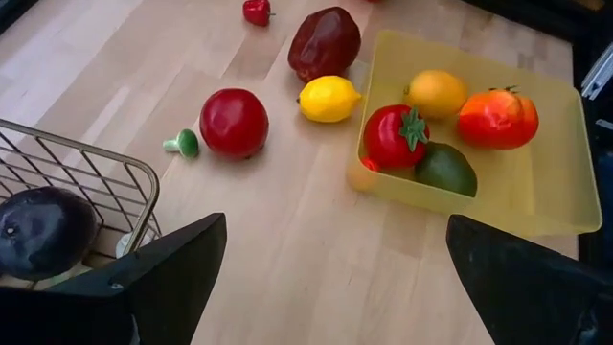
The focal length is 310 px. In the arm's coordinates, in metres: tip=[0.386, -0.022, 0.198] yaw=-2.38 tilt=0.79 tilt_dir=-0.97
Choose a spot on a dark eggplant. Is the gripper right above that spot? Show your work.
Dark eggplant: at (43, 230)
Spot straight below the gripper: (286, 285)
Error right in the picture ≈ -0.180 m
Error up in the picture ≈ 0.027 m
Picture right, in the arm's axes = (cos(yaw), sin(yaw)) = (cos(-2.38), sin(-2.38)) = (-0.724, -0.690)
Picture up, in the arm's axes = (-sin(yaw), cos(yaw)) = (0.690, -0.724)
Move = error right × picture right + error up × picture up = -0.180 × (-0.724, -0.690) + 0.027 × (0.690, -0.724) = (0.149, 0.105) m
Target = tip + move = (0.386, -0.022) + (0.149, 0.105) = (0.535, 0.083) m
Length of the move = √(0.149² + 0.105²) = 0.182 m
Lined up (within 0.02 m)? 0.182 ≥ 0.02, so no
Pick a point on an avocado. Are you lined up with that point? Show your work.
Avocado: at (445, 168)
Spot straight below the gripper: (286, 285)
Error right in the picture ≈ 0.157 m
Error up in the picture ≈ 0.113 m
Picture right, in the arm's axes = (cos(yaw), sin(yaw)) = (cos(-2.38), sin(-2.38)) = (-0.724, -0.690)
Picture up, in the arm's axes = (-sin(yaw), cos(yaw)) = (0.690, -0.724)
Move = error right × picture right + error up × picture up = 0.157 × (-0.724, -0.690) + 0.113 × (0.690, -0.724) = (-0.036, -0.190) m
Target = tip + move = (0.386, -0.022) + (-0.036, -0.190) = (0.350, -0.212) m
Length of the move = √((-0.036)² + (-0.190)²) = 0.193 m
Lined up (within 0.02 m)? 0.193 ≥ 0.02, so no
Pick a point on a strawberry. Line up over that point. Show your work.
Strawberry: at (395, 137)
Spot straight below the gripper: (286, 285)
Error right in the picture ≈ 0.097 m
Error up in the picture ≈ 0.134 m
Picture right, in the arm's axes = (cos(yaw), sin(yaw)) = (cos(-2.38), sin(-2.38)) = (-0.724, -0.690)
Picture up, in the arm's axes = (-sin(yaw), cos(yaw)) = (0.690, -0.724)
Move = error right × picture right + error up × picture up = 0.097 × (-0.724, -0.690) + 0.134 × (0.690, -0.724) = (0.022, -0.164) m
Target = tip + move = (0.386, -0.022) + (0.022, -0.164) = (0.408, -0.186) m
Length of the move = √(0.022² + (-0.164)²) = 0.165 m
Lined up before moving (within 0.02 m)? 0.165 ≥ 0.02, so no
